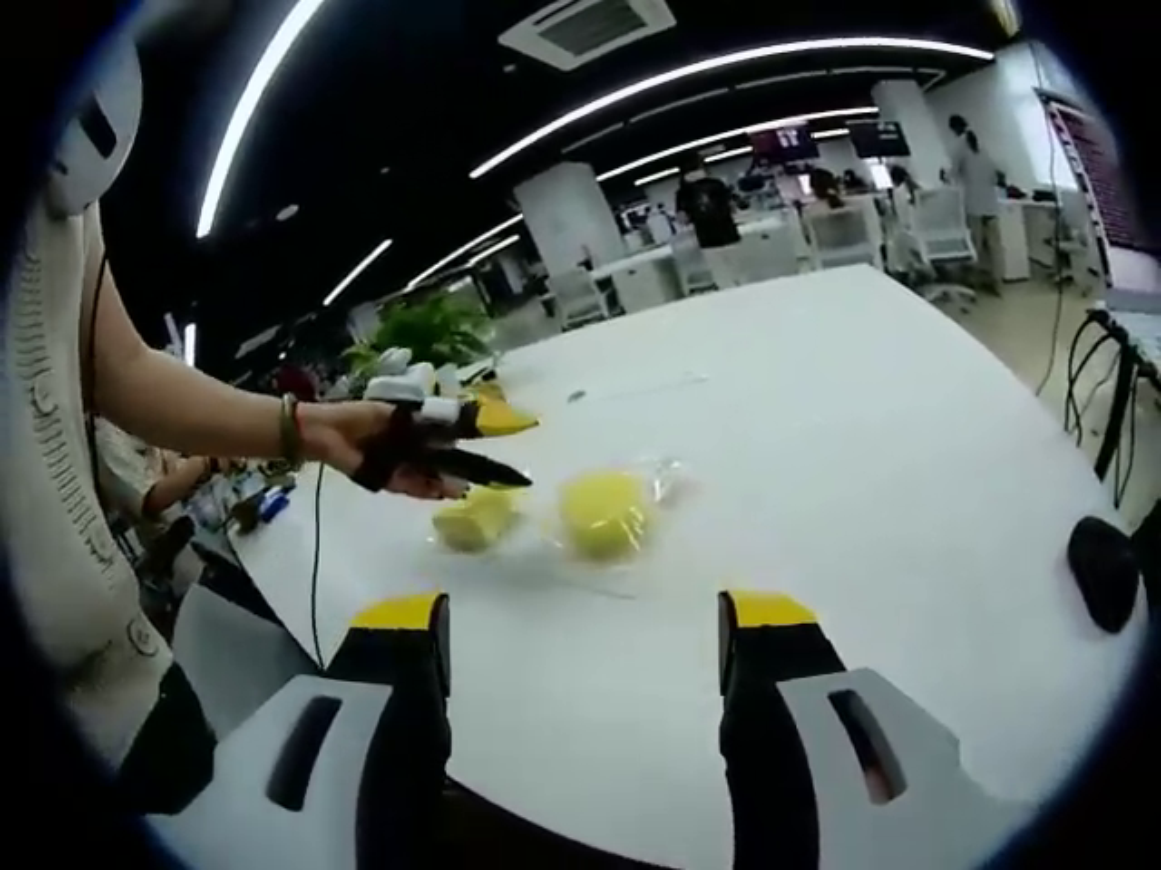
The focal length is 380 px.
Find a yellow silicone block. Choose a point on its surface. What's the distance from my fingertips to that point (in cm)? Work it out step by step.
Where the fingertips would meet: at (615, 584), depth: about 12.8 cm
Yellow silicone block: at (606, 512), depth: about 32.2 cm
Forward = object depth - fingertip depth = 32.2 - 12.8 = 19.4 cm
Right of the fingertips: about 0.9 cm
Down from the fingertips: about 1.6 cm
Distance = sqrt(forward^2 + right^2 + down^2) = sqrt(19.4^2 + 0.9^2 + 1.6^2) = 19.5 cm
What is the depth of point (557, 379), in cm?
86.8
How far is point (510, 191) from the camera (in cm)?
485.1
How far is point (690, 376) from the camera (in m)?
0.59
